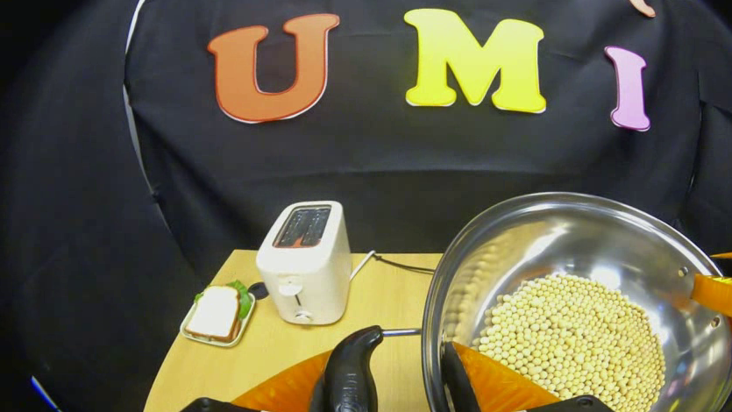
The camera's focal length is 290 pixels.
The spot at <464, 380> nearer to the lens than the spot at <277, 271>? yes
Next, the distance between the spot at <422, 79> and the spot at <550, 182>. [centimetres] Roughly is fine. about 44 centimeters
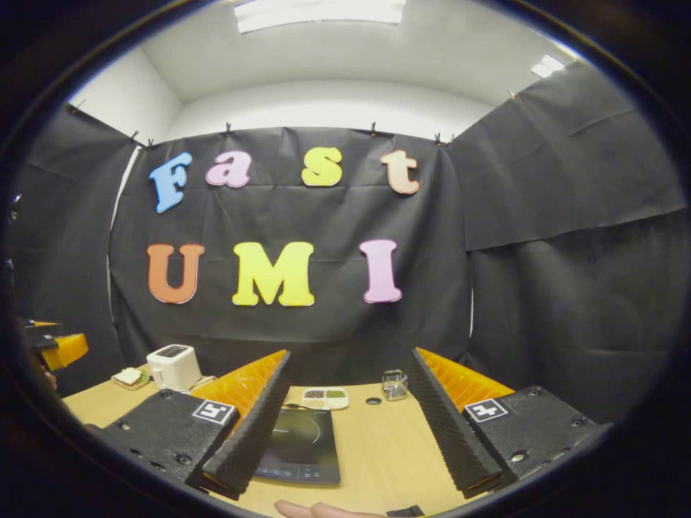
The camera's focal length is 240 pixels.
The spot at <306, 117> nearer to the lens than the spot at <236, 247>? no
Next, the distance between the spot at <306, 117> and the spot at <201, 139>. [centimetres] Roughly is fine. about 65 centimeters
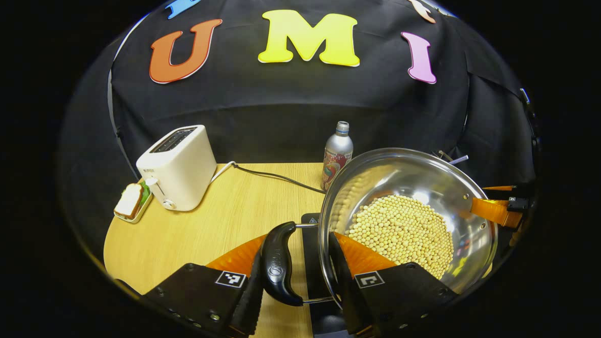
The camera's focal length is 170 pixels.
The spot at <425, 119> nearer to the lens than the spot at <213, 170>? no
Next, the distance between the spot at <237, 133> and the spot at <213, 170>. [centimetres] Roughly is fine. about 19 centimeters
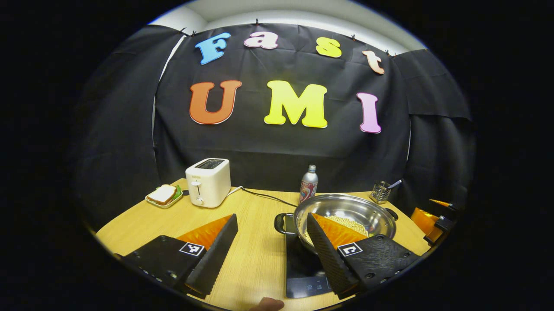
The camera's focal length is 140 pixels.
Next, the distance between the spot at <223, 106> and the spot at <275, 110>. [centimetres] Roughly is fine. about 29 centimeters
